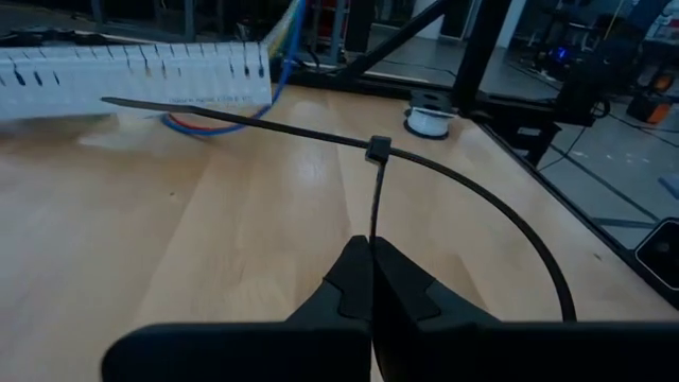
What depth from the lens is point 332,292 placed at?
69 millimetres

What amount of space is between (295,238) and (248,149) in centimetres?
14.9

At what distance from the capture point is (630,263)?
0.292m

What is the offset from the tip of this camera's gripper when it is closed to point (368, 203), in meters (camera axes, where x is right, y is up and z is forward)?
(0.014, 0.011, 0.204)

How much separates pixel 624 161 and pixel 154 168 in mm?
3639

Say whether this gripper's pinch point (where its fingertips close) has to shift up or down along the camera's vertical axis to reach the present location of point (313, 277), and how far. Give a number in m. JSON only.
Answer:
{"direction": "down", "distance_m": 0.036}

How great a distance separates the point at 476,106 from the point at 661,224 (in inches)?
15.24

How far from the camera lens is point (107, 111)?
320 mm

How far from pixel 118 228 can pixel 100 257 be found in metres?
0.028

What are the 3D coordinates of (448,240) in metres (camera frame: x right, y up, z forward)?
(0.089, -0.038, 0.285)

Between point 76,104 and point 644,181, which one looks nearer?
point 76,104

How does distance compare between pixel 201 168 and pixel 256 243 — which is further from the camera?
pixel 201 168

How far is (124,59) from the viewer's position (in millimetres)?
306

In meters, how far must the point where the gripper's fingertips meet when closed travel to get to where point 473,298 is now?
0.155

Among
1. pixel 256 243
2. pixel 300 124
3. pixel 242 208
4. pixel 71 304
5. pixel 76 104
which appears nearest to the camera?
pixel 71 304

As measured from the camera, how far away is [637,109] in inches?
151.77

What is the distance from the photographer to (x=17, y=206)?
0.236 metres

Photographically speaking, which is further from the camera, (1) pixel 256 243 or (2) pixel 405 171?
(2) pixel 405 171

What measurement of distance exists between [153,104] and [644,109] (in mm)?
5033

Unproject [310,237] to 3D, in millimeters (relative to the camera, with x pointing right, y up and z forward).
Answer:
(-24, -33, 261)

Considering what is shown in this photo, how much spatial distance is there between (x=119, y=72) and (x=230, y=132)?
0.119m

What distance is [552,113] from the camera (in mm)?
647

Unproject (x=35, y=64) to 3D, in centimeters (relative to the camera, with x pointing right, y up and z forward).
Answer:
(-26.1, 11.1, 29.0)

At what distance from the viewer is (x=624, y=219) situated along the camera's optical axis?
2004 millimetres

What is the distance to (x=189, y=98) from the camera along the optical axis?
0.332m

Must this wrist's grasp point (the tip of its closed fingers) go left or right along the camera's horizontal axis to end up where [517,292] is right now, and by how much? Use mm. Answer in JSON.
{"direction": "right", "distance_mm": 116}

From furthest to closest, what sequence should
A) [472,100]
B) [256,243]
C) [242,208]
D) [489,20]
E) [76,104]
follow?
1. [472,100]
2. [489,20]
3. [76,104]
4. [242,208]
5. [256,243]
